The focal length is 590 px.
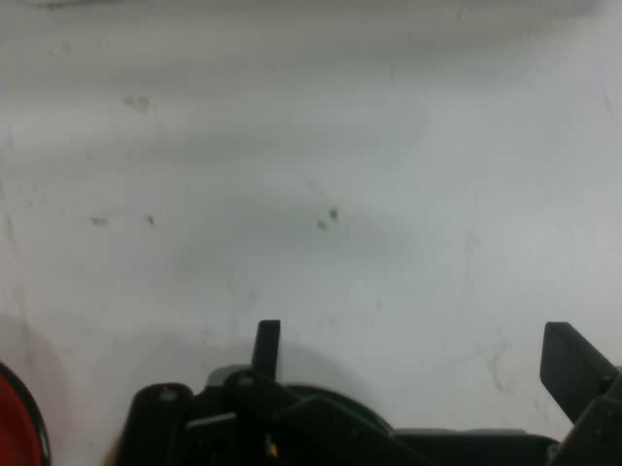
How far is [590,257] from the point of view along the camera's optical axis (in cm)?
37.7

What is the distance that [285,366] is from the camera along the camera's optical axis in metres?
0.368

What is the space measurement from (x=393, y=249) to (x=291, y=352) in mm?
94

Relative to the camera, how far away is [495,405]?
1.160 feet

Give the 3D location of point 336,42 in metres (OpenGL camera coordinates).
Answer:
(0.019, 0.142, -0.440)

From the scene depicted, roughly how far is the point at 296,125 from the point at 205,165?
71mm

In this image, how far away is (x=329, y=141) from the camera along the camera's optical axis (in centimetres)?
41.4

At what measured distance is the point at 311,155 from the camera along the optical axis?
41.1 centimetres

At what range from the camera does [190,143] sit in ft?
1.377

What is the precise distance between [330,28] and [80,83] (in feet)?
0.628

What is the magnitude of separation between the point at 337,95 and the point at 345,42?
0.150ft

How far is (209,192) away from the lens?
407 millimetres

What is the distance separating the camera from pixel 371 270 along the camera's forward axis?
0.383 metres

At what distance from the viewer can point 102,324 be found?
0.383m

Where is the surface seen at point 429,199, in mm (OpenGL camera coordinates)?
(79, 22, -396)

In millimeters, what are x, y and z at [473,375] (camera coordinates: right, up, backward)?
(98, -87, -359)

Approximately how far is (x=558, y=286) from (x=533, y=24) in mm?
197
